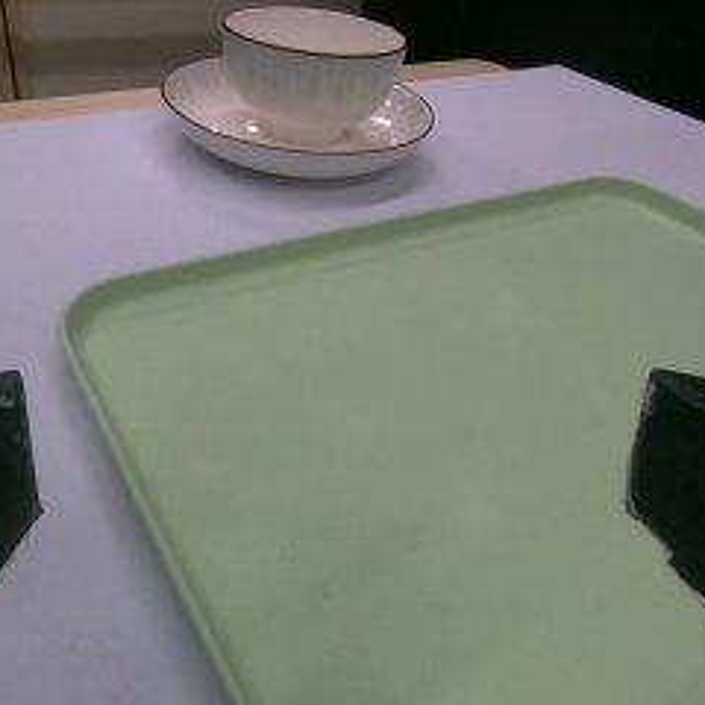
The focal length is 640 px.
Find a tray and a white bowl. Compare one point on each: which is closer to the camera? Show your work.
Tray: at (365, 386), depth ~ 25.6 cm
White bowl: at (312, 60), depth ~ 35.9 cm
Depths: 25.6 < 35.9
Closer to the camera: tray
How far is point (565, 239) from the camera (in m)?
0.365
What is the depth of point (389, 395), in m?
0.253
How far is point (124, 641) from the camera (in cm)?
17.4
